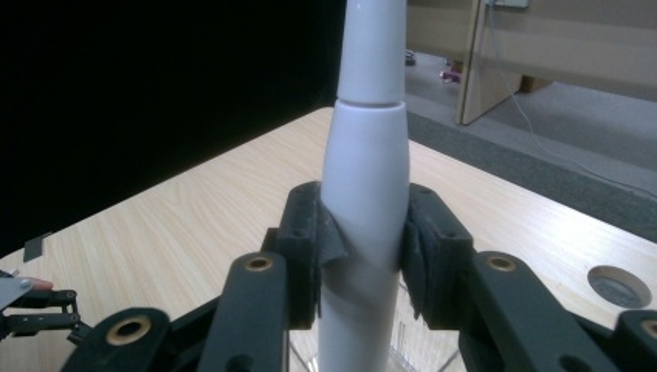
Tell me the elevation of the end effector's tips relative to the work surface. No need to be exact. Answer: 0.24m
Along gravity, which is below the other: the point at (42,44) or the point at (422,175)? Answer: the point at (422,175)
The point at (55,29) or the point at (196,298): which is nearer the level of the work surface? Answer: the point at (196,298)
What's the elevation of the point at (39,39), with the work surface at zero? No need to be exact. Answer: 0.22m
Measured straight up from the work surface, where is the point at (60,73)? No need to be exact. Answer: 0.17m
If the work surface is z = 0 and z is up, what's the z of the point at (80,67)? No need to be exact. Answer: 0.17m
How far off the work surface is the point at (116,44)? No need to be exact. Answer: 0.19m
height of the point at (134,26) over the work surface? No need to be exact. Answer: 0.21m
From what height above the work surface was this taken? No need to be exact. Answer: 0.31m
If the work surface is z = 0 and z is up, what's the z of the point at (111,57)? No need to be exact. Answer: 0.17m
